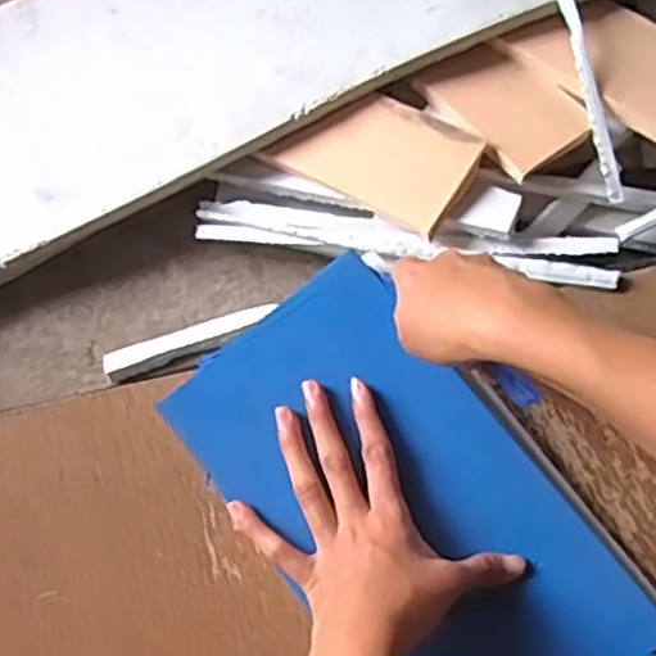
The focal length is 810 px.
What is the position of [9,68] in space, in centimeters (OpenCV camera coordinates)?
(-23.7, -19.3, 61.7)

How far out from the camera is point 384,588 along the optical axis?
392mm

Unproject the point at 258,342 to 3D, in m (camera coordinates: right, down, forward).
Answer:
(-0.041, 0.008, 0.486)

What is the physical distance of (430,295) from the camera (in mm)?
395

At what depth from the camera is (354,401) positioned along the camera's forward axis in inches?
18.27

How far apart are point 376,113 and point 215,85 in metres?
0.117

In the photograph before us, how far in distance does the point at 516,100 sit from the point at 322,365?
231mm

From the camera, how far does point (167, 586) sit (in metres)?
0.483

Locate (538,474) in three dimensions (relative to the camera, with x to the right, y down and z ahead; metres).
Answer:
(0.120, 0.084, 0.457)

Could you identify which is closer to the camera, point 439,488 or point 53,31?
point 439,488

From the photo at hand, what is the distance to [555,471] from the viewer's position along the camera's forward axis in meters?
0.469

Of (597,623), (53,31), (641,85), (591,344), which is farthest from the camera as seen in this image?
(53,31)

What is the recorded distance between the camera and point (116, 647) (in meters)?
0.478

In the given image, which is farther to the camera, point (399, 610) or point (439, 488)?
point (439, 488)

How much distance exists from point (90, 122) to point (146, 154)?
0.187 ft

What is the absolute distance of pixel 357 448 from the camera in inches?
17.97

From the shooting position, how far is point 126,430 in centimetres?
50.3

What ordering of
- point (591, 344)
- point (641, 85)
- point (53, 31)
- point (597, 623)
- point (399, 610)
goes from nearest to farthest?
point (591, 344)
point (399, 610)
point (597, 623)
point (641, 85)
point (53, 31)

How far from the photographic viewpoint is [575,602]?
0.442 m

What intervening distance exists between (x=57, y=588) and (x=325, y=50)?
0.388m

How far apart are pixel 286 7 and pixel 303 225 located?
0.165 meters

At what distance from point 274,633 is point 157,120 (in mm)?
352

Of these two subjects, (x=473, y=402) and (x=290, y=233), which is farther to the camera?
(x=290, y=233)
